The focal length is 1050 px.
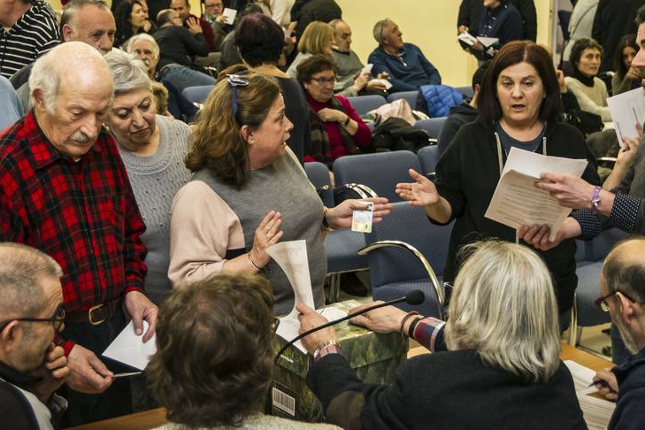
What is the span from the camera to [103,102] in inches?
98.4

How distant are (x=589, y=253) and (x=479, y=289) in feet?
8.72

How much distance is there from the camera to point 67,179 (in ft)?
8.41

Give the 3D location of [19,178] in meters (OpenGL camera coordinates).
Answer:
(-0.72, 0.09, -2.48)

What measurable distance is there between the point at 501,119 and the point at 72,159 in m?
1.35

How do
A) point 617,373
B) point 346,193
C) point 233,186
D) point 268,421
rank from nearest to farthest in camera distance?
point 268,421
point 617,373
point 233,186
point 346,193

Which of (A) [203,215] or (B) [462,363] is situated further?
(A) [203,215]

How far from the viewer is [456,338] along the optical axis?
2072 millimetres

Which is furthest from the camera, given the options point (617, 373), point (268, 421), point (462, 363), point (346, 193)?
point (346, 193)

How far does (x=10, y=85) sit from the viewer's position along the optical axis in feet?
10.2

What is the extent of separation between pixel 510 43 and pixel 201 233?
3.70 feet

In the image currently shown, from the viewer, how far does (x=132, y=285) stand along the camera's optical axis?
2744 millimetres

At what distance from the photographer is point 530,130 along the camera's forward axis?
3214mm

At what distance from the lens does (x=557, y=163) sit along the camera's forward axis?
115 inches

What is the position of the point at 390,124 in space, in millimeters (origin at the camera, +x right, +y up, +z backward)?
(382, 511, -5936)

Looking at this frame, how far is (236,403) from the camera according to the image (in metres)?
1.63

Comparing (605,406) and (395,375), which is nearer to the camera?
(395,375)

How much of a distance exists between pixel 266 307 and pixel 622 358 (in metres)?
1.75

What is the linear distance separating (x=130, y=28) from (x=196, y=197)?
28.5 feet

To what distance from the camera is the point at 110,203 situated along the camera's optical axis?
266 cm

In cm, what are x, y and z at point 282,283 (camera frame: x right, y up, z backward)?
(-11, -19, -288)

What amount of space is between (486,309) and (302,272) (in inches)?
25.5
